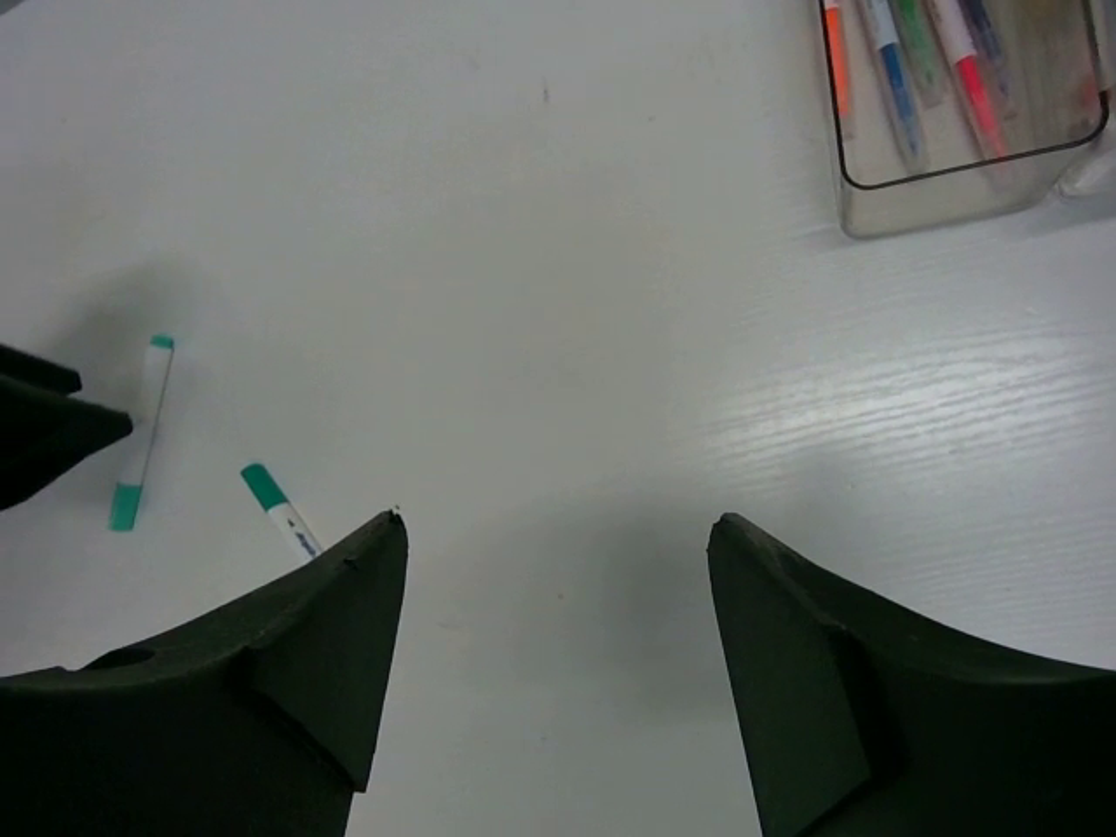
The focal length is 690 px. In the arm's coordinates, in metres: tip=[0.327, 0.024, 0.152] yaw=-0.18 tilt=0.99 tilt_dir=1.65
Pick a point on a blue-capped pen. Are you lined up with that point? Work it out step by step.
Blue-capped pen: pixel (989, 47)
Going straight down, the gripper lands at: (697, 503)
Gap right in the image ≈ 0.123 m
Gap up in the image ≈ 0.181 m
Image right, in the arm's axes = (cos(yaw), sin(yaw)) = (cos(-0.18), sin(-0.18)) = (0.984, -0.179)
Image up, in the arm's axes = (-sin(yaw), cos(yaw)) = (0.179, 0.984)
Move = gap right × image right + gap up × image up = 0.123 × (0.984, -0.179) + 0.181 × (0.179, 0.984) = (0.153, 0.156) m
Goal = tip + move = (0.327, 0.024) + (0.153, 0.156) = (0.480, 0.180) m
Length of the move = √(0.153² + 0.156²) = 0.219 m
Lined up (within 0.02 m)? 0.219 ≥ 0.02, so no
